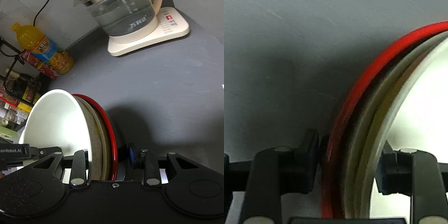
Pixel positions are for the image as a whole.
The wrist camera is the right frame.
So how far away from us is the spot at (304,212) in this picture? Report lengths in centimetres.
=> 21.8 centimetres
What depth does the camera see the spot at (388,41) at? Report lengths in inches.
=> 10.0 inches
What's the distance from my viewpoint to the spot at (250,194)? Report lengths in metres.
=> 0.078 metres
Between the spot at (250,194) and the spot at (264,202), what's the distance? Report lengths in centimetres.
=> 0.6 centimetres
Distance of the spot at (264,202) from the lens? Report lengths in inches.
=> 2.9 inches
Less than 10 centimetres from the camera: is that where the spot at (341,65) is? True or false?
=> false
